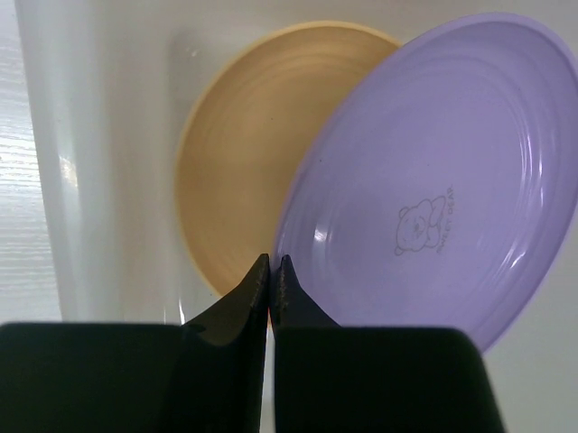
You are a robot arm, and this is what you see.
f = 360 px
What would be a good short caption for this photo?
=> Gripper holding a purple plate over a bin
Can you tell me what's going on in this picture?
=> A dark gripper is at the edge of a tilted purple plate with a small bear drawing on it, above a peach-coloured plate in a pale, see-through bin.
What is the distance between the peach plate located at (239, 153) and the lilac plate located at (433, 171), measured point to point? In millimeters, please. Answer in JSON.
=> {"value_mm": 116}
How far is the plastic bin located at (90, 135) from me, looking through this camera? In millimeters, please. Answer in JSON.
=> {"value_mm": 204}
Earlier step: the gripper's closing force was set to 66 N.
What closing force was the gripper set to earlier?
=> 66 N
